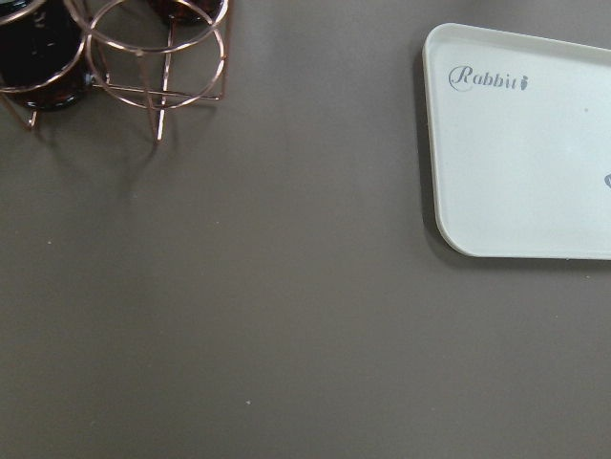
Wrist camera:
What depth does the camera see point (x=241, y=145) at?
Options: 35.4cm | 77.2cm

35.4cm

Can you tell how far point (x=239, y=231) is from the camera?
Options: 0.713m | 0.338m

0.338m

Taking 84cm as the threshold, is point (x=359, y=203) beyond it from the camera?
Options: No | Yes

No

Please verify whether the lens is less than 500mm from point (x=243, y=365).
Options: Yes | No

Yes

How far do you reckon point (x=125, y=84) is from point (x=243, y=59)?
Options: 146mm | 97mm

97mm

